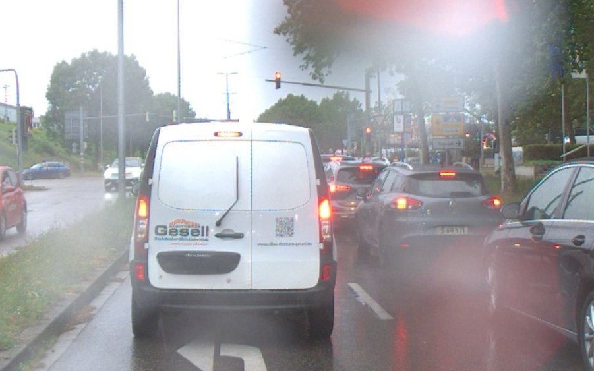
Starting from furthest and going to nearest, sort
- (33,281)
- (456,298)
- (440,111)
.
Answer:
(440,111), (456,298), (33,281)

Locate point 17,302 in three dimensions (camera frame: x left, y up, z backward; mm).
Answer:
(2416, -964, -9127)

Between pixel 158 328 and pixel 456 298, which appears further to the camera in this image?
pixel 456 298

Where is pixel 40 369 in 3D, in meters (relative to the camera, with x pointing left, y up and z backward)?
(1.87, -1.27, -7.71)

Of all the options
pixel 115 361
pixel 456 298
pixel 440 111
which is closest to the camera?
pixel 115 361

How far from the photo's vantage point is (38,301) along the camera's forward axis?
979cm

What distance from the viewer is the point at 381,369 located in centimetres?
818

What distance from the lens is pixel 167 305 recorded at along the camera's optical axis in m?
8.60

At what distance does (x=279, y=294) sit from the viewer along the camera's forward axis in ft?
28.4

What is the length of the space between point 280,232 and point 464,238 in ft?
21.0

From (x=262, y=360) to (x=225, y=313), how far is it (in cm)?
47

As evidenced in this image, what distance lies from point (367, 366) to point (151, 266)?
6.33 feet

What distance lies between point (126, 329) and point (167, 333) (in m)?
0.53

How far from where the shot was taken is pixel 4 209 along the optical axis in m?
21.8

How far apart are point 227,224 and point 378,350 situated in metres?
1.56

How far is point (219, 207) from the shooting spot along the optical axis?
8.64 meters

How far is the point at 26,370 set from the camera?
7.40 m

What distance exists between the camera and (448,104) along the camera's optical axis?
47.1m

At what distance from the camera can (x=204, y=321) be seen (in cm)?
857

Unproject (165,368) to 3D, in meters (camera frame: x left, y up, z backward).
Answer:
(1.05, -1.39, -8.53)

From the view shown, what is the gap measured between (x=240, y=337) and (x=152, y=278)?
857 millimetres

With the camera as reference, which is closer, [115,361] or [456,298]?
[115,361]
